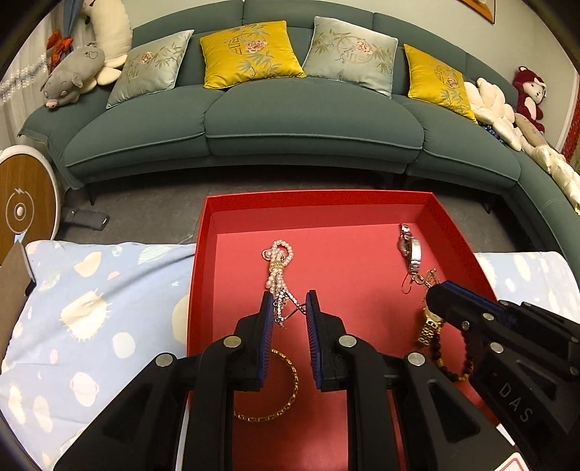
what is distance of the rhinestone earring @ column 285, row 308 to the camera
I need it in centimetres. Just the number.

17.7

How far is the gold watch @ column 429, row 324 from me, looking through this camera? I need it in centimetres. Just the number.

15.7

camera to the silver watch @ column 411, row 248 distance pls
I need it in centimetres. Just the number.

20.5

